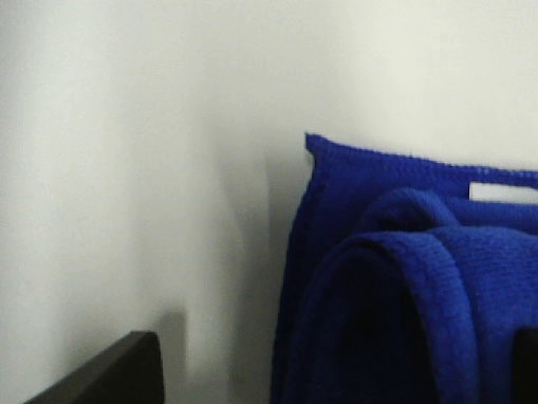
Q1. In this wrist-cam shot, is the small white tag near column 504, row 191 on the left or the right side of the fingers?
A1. Should be right.

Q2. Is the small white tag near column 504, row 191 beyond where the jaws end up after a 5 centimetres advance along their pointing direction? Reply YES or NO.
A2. YES.

